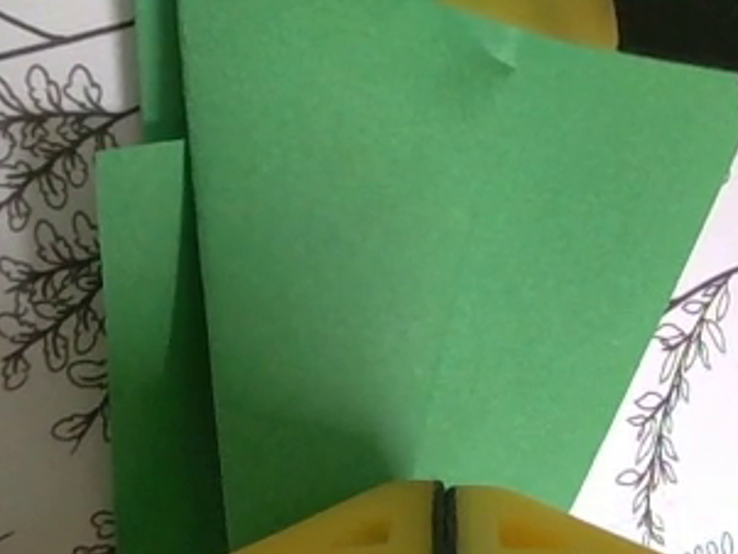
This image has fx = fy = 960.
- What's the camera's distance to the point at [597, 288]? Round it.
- 0.12 metres
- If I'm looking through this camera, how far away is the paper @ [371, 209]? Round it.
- 0.10 metres
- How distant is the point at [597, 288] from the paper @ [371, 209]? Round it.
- 0.04 metres
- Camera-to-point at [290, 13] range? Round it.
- 0.09 metres
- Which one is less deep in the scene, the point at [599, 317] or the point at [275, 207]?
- The point at [275, 207]
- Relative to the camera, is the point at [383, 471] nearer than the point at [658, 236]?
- Yes
